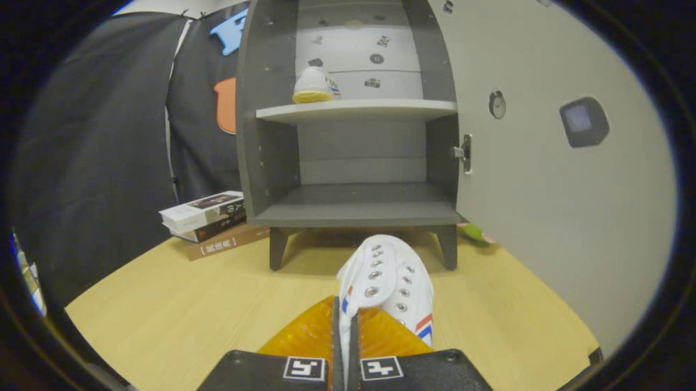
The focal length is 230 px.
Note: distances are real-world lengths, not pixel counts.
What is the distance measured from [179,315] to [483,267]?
510mm

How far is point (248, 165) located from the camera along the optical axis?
32.5 centimetres

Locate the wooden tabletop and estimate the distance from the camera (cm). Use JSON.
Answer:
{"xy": [179, 310], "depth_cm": 23.0}

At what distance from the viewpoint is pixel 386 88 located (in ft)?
1.81

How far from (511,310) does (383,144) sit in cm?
48.8

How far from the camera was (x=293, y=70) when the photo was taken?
53.2cm

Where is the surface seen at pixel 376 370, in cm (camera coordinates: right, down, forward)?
(1.1, 6.9, 5.6)

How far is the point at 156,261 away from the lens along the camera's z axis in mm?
379

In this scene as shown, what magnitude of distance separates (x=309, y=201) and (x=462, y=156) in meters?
0.27

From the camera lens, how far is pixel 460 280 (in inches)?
12.44

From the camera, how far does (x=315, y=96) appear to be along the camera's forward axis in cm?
32.7

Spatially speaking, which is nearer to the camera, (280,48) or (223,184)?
(280,48)

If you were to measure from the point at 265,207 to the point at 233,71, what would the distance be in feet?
2.42

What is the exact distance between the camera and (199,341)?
177 mm

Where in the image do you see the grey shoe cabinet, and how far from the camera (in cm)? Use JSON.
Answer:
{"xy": [264, 92], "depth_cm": 38.2}

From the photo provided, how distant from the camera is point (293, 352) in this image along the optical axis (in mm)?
73

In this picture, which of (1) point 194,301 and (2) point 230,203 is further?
(2) point 230,203

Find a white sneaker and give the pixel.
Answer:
[391,283]

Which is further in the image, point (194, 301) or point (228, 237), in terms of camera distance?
point (228, 237)

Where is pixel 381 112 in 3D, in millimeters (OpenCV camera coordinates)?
(61, -171, 385)
